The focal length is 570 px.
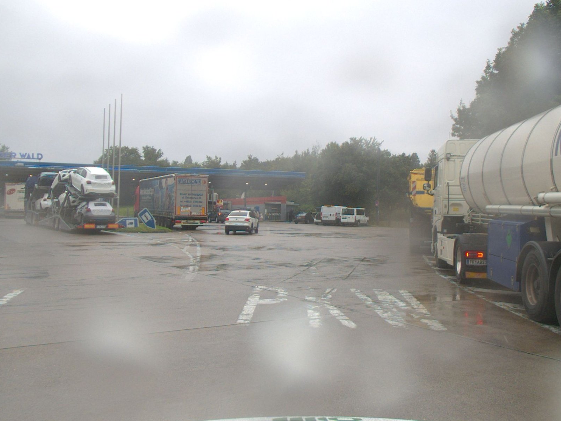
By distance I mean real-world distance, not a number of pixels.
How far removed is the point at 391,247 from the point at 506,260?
14.9 metres

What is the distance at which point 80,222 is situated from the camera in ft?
102

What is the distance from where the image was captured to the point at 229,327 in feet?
24.1

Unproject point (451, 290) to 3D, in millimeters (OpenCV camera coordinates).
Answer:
(3709, 1656, 12252)

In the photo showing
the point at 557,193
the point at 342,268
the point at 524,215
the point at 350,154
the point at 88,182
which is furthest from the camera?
the point at 350,154

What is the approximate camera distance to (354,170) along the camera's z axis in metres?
70.3

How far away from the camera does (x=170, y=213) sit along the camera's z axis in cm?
4181

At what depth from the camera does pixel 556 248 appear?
26.1 feet

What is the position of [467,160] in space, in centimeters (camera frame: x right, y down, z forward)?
(444, -112, 1336)

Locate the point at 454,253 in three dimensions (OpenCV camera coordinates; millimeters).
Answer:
(3872, 899, 12532)

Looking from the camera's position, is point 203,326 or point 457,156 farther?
point 457,156

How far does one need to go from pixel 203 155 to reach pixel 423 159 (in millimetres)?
23990

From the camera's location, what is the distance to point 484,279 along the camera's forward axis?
12150mm

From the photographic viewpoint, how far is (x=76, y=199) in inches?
1337

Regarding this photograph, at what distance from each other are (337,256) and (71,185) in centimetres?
1934

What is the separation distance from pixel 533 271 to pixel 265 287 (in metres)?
4.99

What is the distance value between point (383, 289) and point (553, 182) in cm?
386

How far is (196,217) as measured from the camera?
4228 cm

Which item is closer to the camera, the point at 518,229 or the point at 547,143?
the point at 547,143

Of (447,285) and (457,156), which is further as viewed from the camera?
(457,156)

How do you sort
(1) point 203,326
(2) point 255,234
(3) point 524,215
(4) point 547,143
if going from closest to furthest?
(1) point 203,326 → (4) point 547,143 → (3) point 524,215 → (2) point 255,234

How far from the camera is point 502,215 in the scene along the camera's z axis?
11503 millimetres

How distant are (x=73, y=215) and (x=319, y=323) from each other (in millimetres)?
26233
